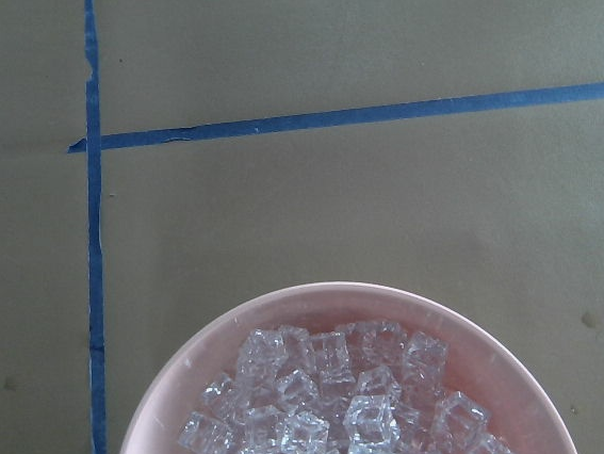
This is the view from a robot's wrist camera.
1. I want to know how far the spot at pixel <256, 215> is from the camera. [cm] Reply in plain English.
Somewhere near 32.7 cm.
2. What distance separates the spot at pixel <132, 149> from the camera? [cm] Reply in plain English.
The spot at pixel <132, 149> sits about 33.8 cm away.
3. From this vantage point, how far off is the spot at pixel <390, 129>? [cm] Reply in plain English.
Estimated at 32.7 cm.
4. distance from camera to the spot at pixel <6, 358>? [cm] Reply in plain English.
Estimated at 32.7 cm.
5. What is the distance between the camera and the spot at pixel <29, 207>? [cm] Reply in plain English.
That's 33.9 cm.
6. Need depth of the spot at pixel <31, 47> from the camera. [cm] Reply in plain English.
Roughly 35.3 cm from the viewpoint.
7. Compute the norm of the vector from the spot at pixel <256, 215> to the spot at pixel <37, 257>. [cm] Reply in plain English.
My estimate is 15.4 cm.
